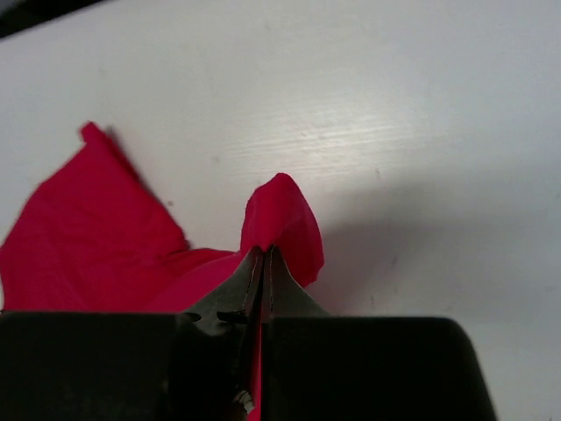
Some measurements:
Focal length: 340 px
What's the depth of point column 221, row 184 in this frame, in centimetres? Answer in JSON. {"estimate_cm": 34.3}
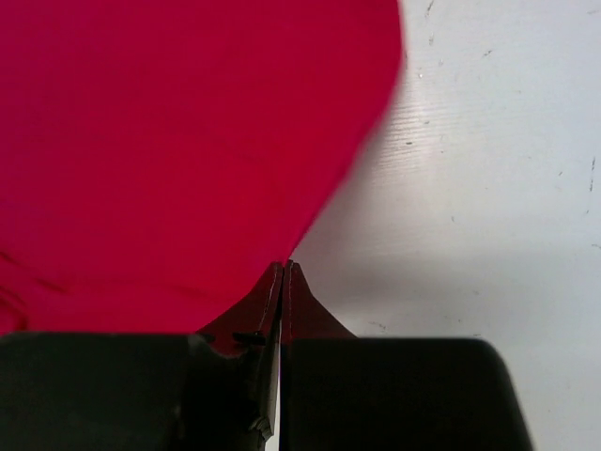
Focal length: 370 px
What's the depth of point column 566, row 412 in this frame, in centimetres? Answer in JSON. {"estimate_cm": 30.7}
